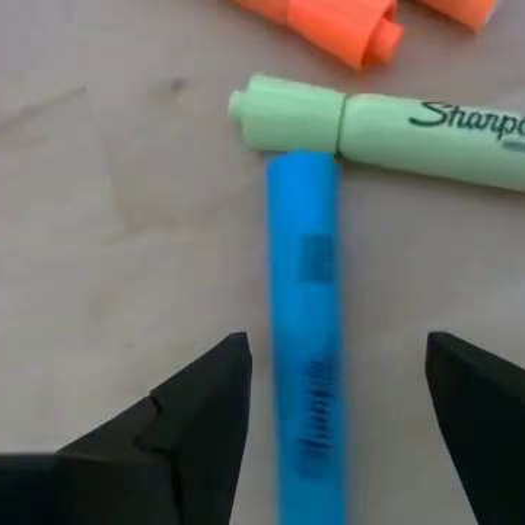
Query: If the camera panned right, would the green marker at (492, 143)'s distance from the centre of the view grow?
Result: No.
Query: A crop window is centered on the blue marker at (302, 292). To re-center it on the green marker at (492, 143), which way should it slide, right or left?
Result: Right.
Query: If the robot collected items in top-down order as shown in the photo, which of the blue marker at (302, 292) or the green marker at (492, 143) would be collected earlier?
Result: The green marker.
Query: Using top-left origin pixel coordinates, which of the green marker at (492, 143) or the blue marker at (302, 292) has the maximum vertical coordinate?
Result: The blue marker.
